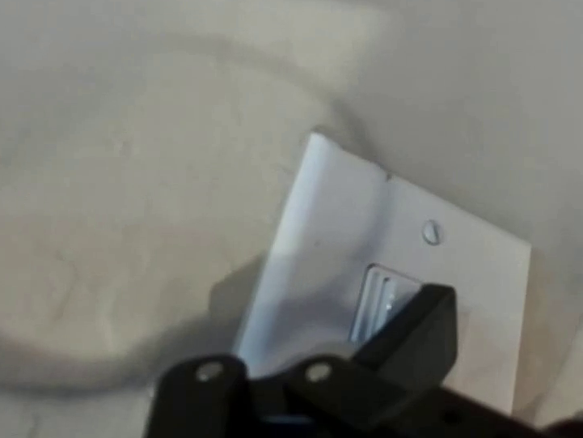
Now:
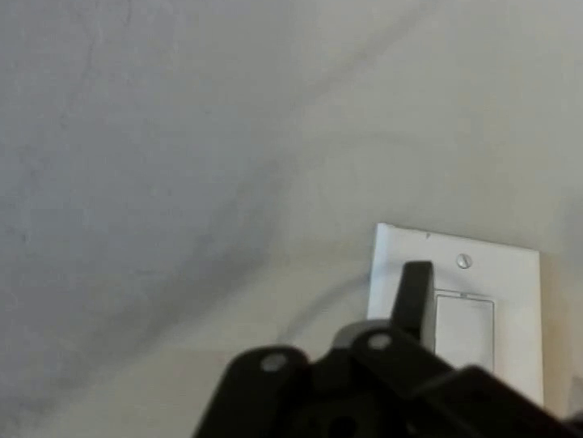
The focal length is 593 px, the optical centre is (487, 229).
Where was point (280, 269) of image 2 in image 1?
[116, 161]
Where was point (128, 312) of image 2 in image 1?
out of view
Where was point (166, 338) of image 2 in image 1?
out of view
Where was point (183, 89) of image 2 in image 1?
out of view
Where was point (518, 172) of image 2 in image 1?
[520, 125]
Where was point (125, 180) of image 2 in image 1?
out of view
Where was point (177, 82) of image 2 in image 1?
out of view
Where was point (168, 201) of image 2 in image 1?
out of view
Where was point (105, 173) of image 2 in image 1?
out of view
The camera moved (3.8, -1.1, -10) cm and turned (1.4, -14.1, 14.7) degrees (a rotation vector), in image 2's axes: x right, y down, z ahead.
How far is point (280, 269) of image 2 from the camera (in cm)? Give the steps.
Same point in image 1: (116, 161)
Lens distortion: small
With the camera's turn undone = (116, 161) rotated by (-1.4, 14.1, -14.7) degrees = (291, 250)
Shift in y = 250 - 269 = -19 px
Pixels from centre = 250 - 229 = 21 px
Depth = (focal length * move down - pixels from centre * move ahead) / shift = (593 * (-1.1) - 21 * (-10)) / (-19) = (-652.3 - (-210)) / (-19) = -442.3 / (-19) = 23.3 cm
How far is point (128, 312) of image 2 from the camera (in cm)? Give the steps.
Same point in image 1: out of view, so can't triangulate
Depth by eye ~ 21.7 cm
